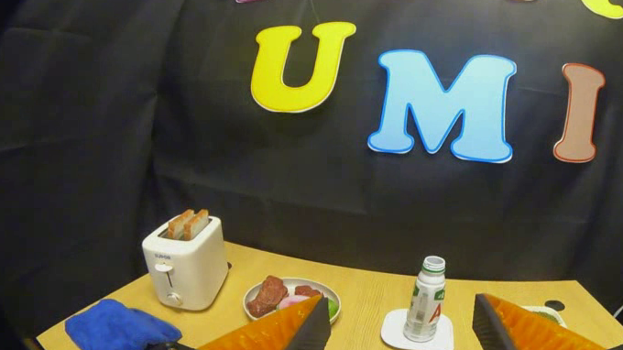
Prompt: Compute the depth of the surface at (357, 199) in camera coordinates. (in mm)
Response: That's 749 mm.

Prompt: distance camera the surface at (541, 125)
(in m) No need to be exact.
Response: I'd estimate 0.54 m.

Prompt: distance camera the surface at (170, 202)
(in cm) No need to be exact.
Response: Looks like 102 cm.

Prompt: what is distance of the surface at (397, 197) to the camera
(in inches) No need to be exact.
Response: 28 in or so.

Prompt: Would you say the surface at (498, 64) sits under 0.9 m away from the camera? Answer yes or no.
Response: yes

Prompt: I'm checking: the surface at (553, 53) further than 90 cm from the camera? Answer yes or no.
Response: no

